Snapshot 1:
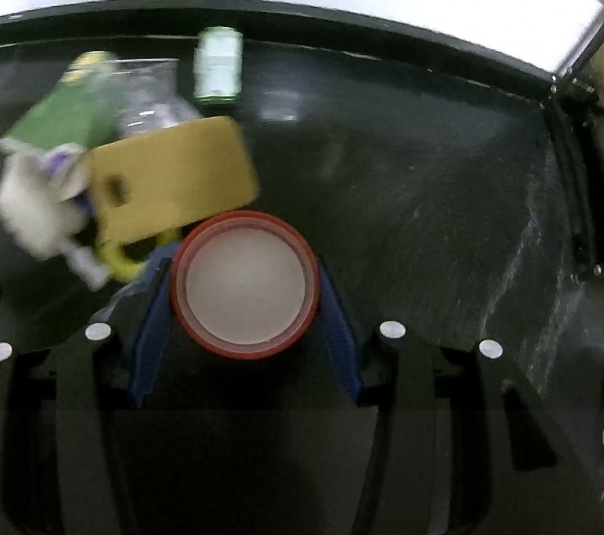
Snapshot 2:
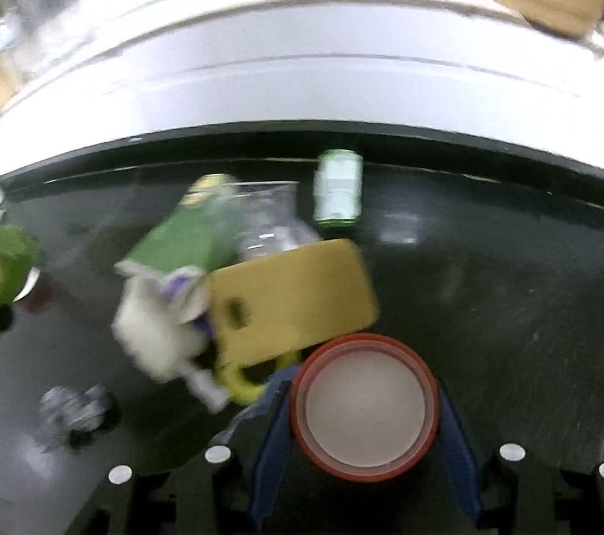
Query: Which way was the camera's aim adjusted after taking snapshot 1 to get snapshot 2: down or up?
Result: Up.
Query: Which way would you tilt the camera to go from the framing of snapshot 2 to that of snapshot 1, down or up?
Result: Down.
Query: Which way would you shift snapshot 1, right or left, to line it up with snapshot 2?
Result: Right.
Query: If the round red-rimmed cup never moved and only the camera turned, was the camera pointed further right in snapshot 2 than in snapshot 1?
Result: No.
